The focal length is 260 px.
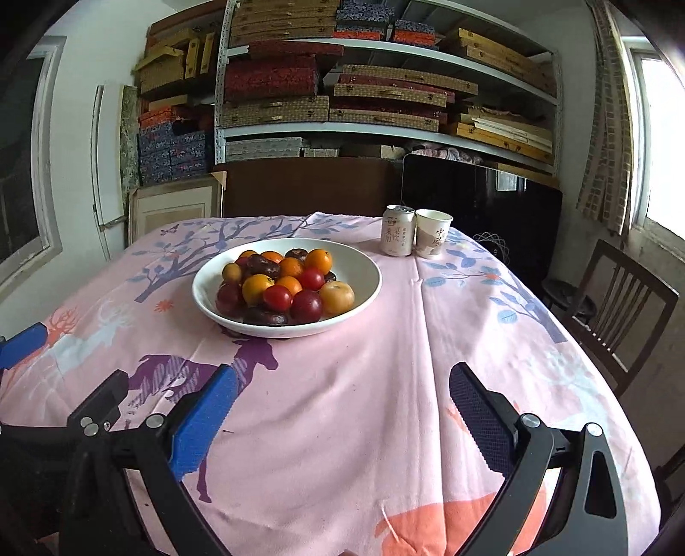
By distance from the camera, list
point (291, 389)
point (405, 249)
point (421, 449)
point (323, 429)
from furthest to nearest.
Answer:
point (405, 249), point (291, 389), point (323, 429), point (421, 449)

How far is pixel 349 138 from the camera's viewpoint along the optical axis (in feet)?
3.96

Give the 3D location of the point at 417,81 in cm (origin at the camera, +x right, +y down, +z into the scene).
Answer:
(36.9, -106.0, 97.7)

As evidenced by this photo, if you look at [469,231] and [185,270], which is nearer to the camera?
[185,270]

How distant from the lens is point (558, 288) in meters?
1.06

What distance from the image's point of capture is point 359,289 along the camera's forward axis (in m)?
0.36

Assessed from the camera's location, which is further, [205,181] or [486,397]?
[205,181]

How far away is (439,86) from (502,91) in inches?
23.34

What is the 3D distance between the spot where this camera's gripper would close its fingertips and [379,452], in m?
0.10

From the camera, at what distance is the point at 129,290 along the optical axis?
340mm

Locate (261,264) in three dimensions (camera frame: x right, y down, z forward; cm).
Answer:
(-9.9, -3.3, 30.3)

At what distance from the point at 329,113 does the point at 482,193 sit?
0.81 m

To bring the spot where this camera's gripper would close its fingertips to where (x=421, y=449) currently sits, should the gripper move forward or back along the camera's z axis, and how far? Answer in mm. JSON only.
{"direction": "forward", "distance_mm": 42}

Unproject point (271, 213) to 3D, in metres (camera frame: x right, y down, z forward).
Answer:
(-0.354, -0.383, 1.214)

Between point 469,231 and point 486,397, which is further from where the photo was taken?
point 469,231

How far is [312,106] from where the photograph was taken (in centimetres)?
99.6

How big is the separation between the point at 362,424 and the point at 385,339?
0.11 meters

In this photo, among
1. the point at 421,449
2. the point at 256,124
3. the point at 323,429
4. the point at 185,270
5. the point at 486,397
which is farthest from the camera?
the point at 256,124

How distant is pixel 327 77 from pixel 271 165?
66.7 cm

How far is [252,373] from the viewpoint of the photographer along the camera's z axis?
23.7 cm

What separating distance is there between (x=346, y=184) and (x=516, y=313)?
3.357ft

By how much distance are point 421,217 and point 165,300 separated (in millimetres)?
451

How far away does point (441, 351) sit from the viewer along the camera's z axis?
27.1cm

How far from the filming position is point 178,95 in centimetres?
101.9

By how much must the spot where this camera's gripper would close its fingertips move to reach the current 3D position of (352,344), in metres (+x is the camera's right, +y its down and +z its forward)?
(0.008, 0.021, 0.154)

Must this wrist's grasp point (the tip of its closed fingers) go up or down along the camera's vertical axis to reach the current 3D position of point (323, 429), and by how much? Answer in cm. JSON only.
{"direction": "down", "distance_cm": 7.4}

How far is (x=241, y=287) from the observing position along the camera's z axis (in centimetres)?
29.4
